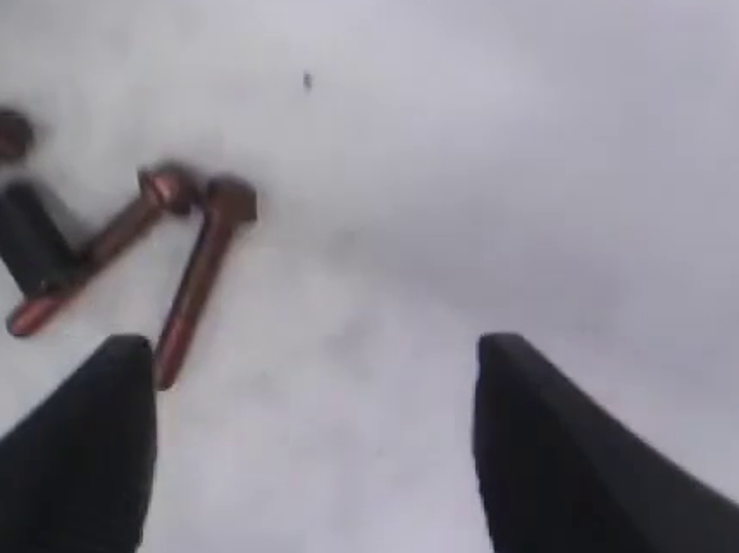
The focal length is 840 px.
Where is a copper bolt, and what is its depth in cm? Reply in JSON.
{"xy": [231, 198], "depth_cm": 27.7}
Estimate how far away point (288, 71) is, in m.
0.28
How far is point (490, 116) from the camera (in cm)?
28.8
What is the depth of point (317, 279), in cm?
28.9
